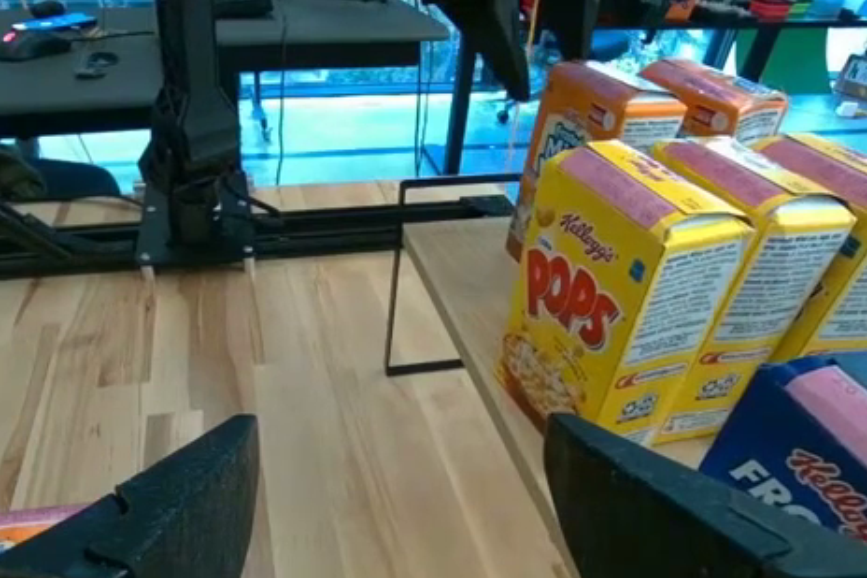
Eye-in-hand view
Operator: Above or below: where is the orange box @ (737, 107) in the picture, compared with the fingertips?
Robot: above
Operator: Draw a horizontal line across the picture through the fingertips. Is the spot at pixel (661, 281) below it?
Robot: no
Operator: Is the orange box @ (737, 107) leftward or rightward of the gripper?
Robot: right
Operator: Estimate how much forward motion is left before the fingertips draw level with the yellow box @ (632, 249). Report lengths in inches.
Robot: roughly 4.5 in
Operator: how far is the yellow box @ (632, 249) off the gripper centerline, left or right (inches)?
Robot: 3.4 in right
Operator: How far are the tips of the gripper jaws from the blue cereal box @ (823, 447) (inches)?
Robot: roughly 3.9 in
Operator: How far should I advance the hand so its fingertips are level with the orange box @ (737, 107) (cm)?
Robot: roughly 24.2 cm
